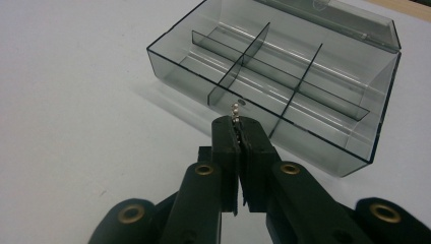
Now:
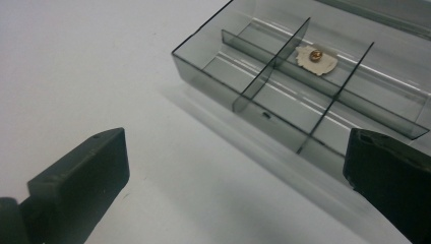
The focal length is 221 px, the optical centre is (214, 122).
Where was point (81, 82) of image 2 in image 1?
[43, 82]
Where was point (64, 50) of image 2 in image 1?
[19, 49]
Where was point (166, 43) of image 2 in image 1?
[135, 44]
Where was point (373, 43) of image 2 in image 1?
[322, 44]
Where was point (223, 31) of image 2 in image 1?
[193, 31]
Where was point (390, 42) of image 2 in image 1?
[335, 43]
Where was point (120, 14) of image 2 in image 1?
[83, 16]
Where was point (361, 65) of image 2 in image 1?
[314, 63]
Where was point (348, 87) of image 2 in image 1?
[306, 80]
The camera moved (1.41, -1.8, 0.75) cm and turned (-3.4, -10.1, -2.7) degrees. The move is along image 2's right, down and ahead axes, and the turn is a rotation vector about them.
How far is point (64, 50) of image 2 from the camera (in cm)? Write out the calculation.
In image 1: (19, 49)
Lens distortion: small
Corrected for the turn = (19, 49) rotated by (3.4, 10.1, 2.7) degrees = (80, 37)
Parallax in x = 80 - 64 = 16 px
Pixels from centre = 80 - 214 = -134 px
Depth = (focal length * move right - pixels from centre * move ahead) / parallax = (221 * 1.41 - (-134) * 0.75) / 16 = (311.61 - (-100.5)) / 16 = 412.11 / 16 = 25.8 cm
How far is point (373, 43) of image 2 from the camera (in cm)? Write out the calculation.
In image 1: (322, 44)
Lens distortion: small
Corrected for the turn = (322, 44) rotated by (3.4, 10.1, 2.7) degrees = (384, 26)
Parallax in y = 26 - 43 = -17 px
Pixels from centre = 26 - 122 = -96 px
Depth = (focal length * move down - pixels from centre * move ahead) / parallax = (221 * (-1.8) - (-96) * 0.75) / (-17) = (-397.8 - (-72)) / (-17) = -325.8 / (-17) = 19.2 cm
